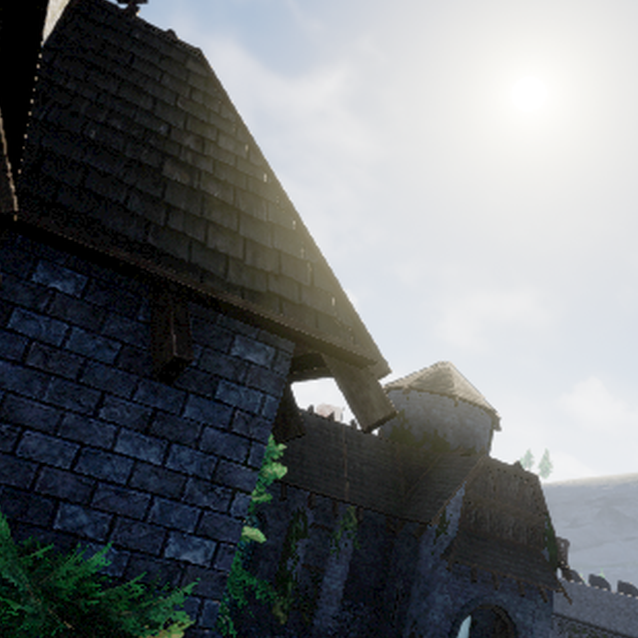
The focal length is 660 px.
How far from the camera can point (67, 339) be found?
16.1ft

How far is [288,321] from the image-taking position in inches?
199

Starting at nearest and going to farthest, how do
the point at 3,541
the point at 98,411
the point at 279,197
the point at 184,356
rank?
1. the point at 3,541
2. the point at 184,356
3. the point at 98,411
4. the point at 279,197

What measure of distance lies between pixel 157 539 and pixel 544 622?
2798 centimetres

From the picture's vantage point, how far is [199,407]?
207 inches

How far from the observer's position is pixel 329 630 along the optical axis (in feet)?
90.6

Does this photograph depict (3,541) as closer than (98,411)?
Yes

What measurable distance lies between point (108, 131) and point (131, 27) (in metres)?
2.12

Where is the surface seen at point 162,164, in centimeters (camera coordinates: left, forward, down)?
(133, 559, -135)

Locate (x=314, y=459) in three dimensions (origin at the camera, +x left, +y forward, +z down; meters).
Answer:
(0.09, 28.83, 5.65)

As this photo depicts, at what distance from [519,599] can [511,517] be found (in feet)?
10.1

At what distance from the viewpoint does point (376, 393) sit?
5.27 metres

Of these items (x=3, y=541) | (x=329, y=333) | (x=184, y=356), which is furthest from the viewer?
(x=329, y=333)

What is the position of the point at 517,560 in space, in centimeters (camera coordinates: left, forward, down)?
(-813, 2817, 956)

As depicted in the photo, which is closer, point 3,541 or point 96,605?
point 3,541

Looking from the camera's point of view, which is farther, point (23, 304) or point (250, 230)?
point (250, 230)

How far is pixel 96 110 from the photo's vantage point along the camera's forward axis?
5562 millimetres

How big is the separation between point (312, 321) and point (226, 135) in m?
2.36

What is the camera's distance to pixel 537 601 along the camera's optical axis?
94.2 feet

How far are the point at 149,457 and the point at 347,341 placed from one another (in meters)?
1.69

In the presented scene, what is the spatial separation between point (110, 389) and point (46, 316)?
27.3 inches

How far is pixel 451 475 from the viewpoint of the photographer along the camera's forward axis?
29.1m

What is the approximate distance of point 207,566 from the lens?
5154mm
